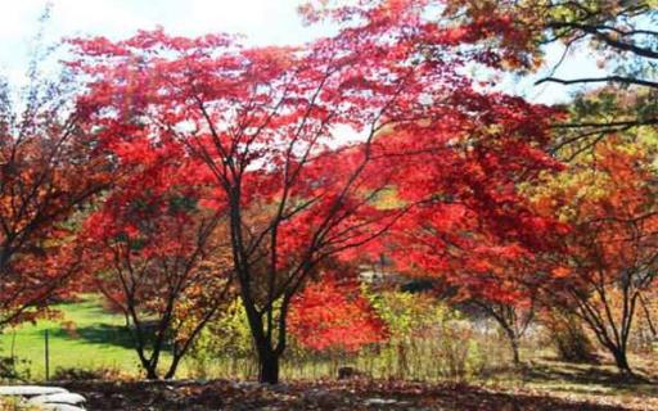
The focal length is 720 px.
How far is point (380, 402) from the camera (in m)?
6.734
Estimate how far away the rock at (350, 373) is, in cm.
1203.9
